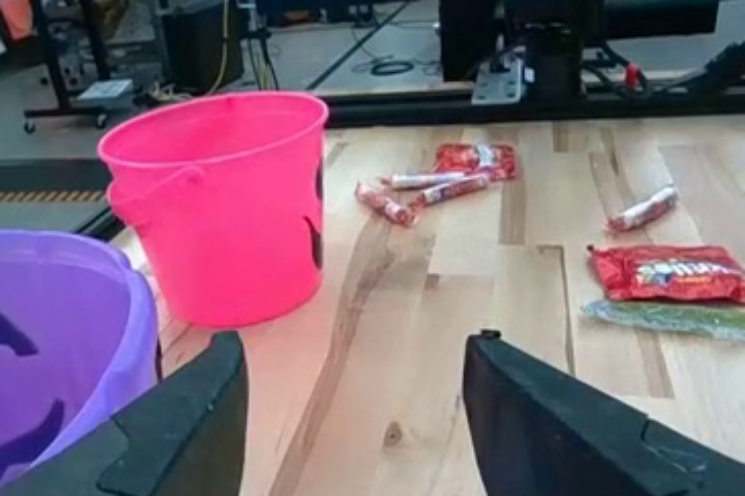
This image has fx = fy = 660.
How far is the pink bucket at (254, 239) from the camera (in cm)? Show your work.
Physical size ≈ 11.7 cm
Opposite edges: (126, 224), (320, 199)
Apparent size = √((320 - 126)² + (224 - 199)²) = 196 px
Distance from the camera = focal length · physical size / apparent size = 660 · 11.7 / 196 = 39.4 cm
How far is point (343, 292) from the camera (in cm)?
43.6
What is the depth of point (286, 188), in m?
0.379
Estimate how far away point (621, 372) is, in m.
0.330
